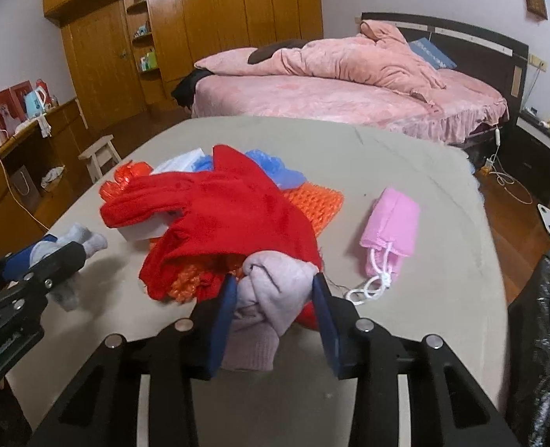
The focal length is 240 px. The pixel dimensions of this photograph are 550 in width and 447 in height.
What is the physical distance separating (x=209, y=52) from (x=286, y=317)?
317.1cm

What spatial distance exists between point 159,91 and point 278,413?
337.4 centimetres

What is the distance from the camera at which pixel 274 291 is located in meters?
0.109

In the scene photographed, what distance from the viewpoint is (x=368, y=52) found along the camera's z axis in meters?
0.742

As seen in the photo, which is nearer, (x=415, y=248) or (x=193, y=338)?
(x=193, y=338)

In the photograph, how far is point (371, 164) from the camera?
277 millimetres

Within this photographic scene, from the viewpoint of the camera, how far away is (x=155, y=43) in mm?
1944

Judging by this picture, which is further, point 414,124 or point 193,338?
point 414,124

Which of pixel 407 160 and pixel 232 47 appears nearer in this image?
pixel 407 160

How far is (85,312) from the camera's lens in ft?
0.517

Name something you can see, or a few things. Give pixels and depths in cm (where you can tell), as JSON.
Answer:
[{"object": "black trash bag", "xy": [547, 318]}, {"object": "blue plastic bag", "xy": [277, 169], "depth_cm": 22.7}, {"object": "pink drawstring pouch", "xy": [395, 220], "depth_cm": 17.4}, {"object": "red glove", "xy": [219, 204], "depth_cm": 15.1}]

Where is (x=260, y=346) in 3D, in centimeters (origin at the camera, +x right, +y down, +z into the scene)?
(-0.7, 6.1, 10.8)

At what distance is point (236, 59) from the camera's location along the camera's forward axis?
1215 millimetres

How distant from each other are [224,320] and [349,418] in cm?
9.6

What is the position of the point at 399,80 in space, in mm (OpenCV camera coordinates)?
(496, -565, 731)

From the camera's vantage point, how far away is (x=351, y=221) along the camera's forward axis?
211mm

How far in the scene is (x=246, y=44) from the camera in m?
2.419

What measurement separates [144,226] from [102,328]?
97mm
